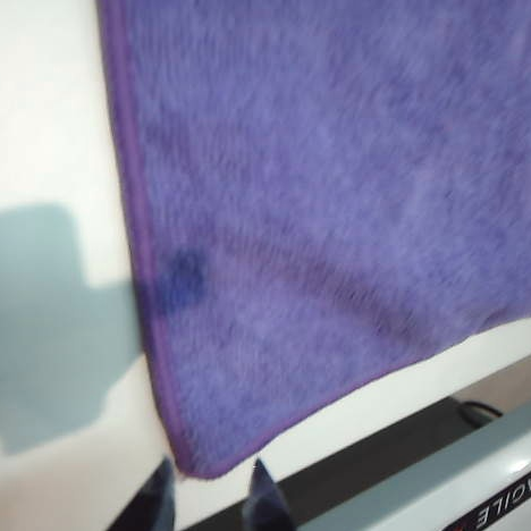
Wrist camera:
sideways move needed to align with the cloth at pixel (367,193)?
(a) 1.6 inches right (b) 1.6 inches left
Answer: (a)
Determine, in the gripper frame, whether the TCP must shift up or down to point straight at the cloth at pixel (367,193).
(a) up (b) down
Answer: (a)
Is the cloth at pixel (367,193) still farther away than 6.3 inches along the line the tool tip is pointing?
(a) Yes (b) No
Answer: (b)
